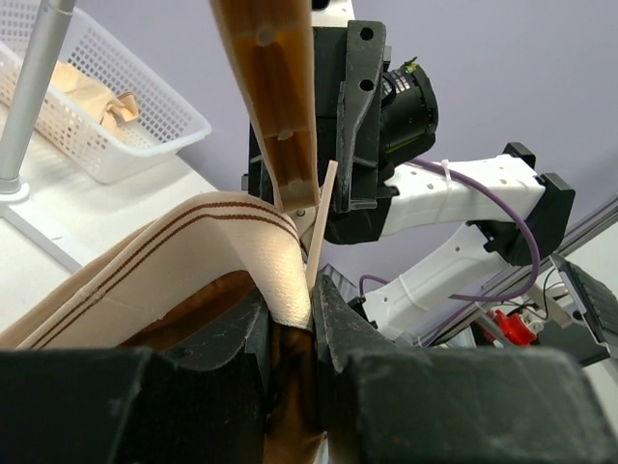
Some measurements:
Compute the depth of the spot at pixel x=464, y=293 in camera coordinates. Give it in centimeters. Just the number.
82.7
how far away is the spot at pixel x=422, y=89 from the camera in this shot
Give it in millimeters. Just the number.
283
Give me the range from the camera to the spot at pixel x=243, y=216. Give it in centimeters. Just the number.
10.9
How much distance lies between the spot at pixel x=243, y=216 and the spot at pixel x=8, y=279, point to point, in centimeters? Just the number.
41.6
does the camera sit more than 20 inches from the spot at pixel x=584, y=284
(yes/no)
Yes
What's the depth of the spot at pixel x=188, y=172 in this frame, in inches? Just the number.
30.0
